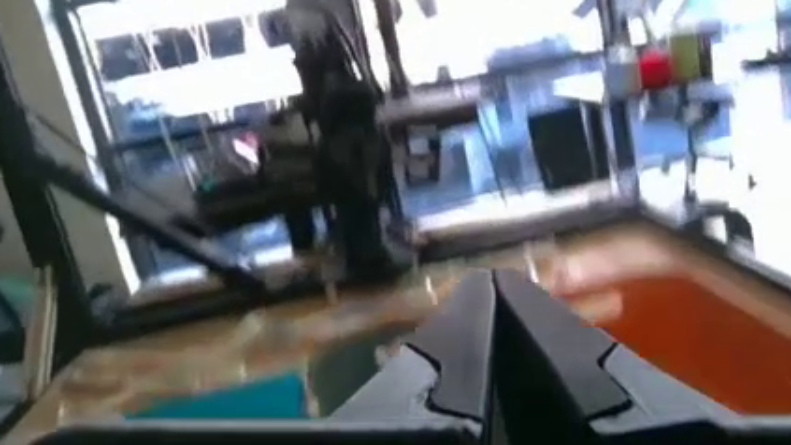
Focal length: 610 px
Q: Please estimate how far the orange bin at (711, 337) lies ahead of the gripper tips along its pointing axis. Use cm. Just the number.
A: 25.6
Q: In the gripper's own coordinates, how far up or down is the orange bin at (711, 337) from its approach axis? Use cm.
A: down 18.8
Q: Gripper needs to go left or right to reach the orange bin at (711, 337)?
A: right
